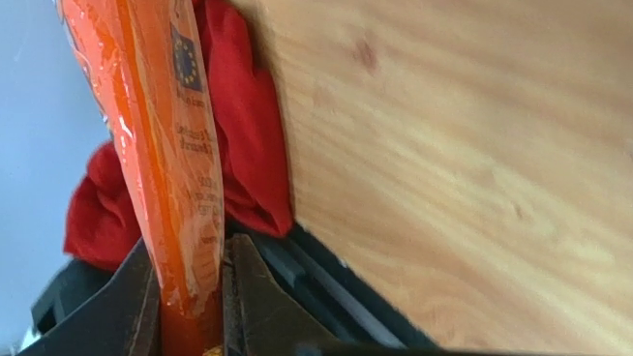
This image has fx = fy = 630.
Q1. Can you tell how far pixel (211,181) is from the camera (cm)? Just the number.
A1. 11.5

Q2. Is pixel (394,351) farther from the camera than pixel (199,157), or is it the other way around?
A2. pixel (199,157)

Q3. i need the depth for pixel (531,305)
In cm, please. Just the number.
A3. 24.2

Q4. Please compute the straight-line distance between pixel (45,192) and pixel (211,181). In cm, please. Just the number.
A4. 60.1

Q5. Less than 150 cm between the lens and pixel (56,212)? (Y/N)
A5. Y

Q6. Camera-to-pixel (45,192) range (cm)? Just the number.
A6. 64.8

Q7. How far into the scene is pixel (137,173), counting from the camera (cm)? Just the number.
A7. 10.5

